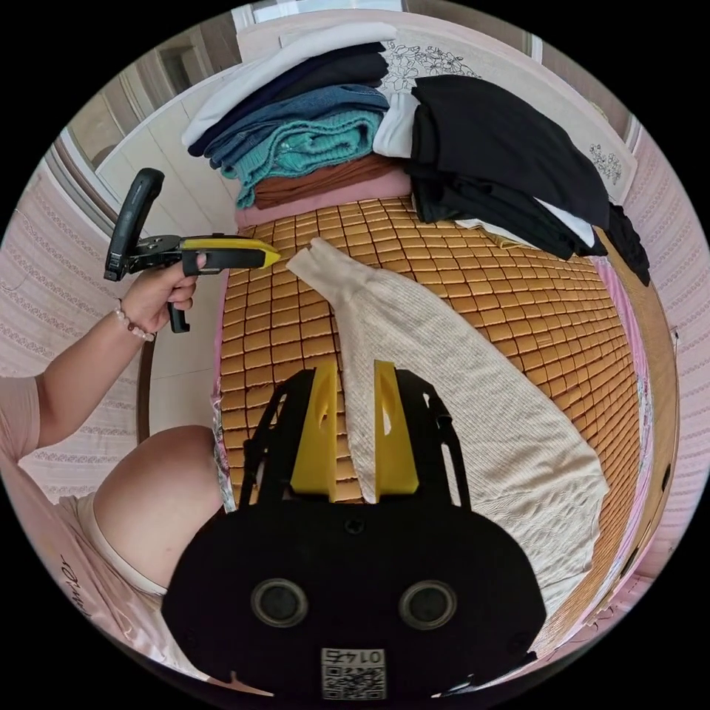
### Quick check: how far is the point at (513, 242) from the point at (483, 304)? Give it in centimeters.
15.2 cm.

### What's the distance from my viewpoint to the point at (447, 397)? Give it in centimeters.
20.3 cm.

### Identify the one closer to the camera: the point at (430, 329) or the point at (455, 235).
The point at (430, 329).

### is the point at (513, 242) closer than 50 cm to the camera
Yes.

